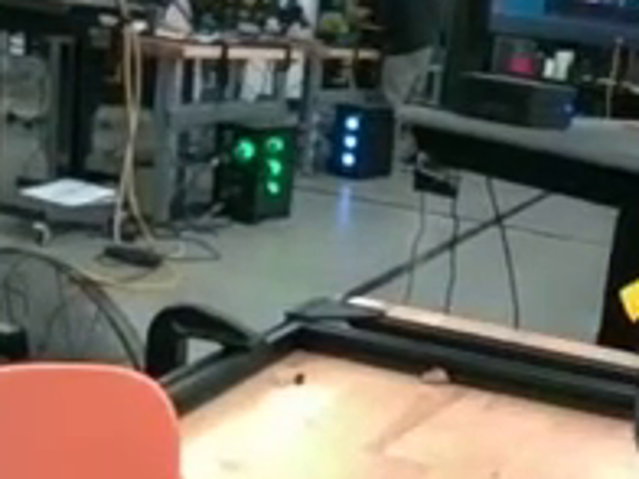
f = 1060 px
range delta the surface at [510, 17] minus the surface at [559, 464]: 24.9 inches
distance the surface at [40, 79] to the surface at [559, 464]: 185.7 inches
shallower of the surface at [562, 470] and the surface at [608, 141]: The surface at [562, 470]
depth to the surface at [634, 187]: 44.7 inches
distance the surface at [510, 17] to the surface at [562, 470]: 30.0 inches
